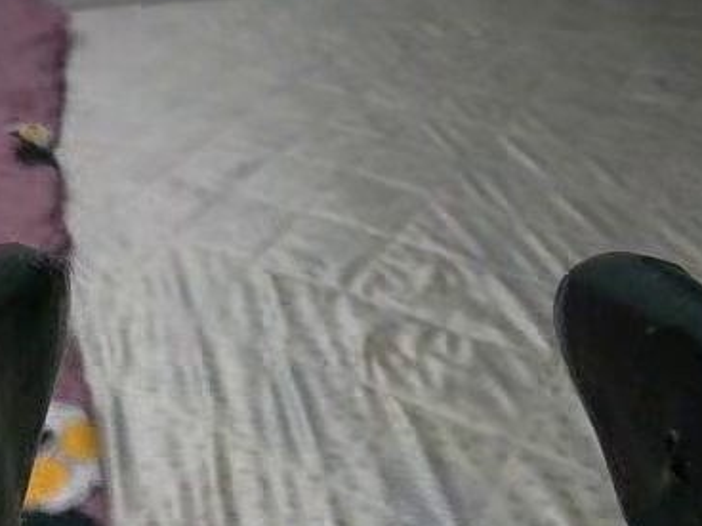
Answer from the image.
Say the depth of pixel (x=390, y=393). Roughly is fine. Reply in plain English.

0.59 m or so.

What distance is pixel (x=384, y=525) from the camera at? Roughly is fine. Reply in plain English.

It's about 0.50 m away.

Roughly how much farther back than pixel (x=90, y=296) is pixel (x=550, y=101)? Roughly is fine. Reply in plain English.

Roughly 0.34 m farther from the camera.

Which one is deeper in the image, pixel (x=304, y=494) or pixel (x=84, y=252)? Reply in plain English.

Pixel (x=84, y=252) is more distant.

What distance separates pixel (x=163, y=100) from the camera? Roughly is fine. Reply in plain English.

It's about 0.98 m away.

